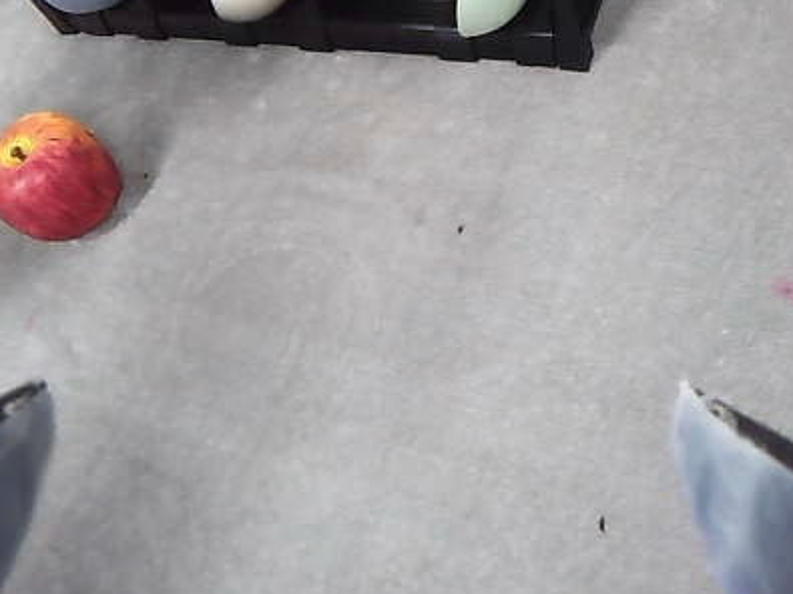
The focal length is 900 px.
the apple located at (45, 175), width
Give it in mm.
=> 74 millimetres
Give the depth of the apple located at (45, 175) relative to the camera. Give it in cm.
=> 51.0 centimetres
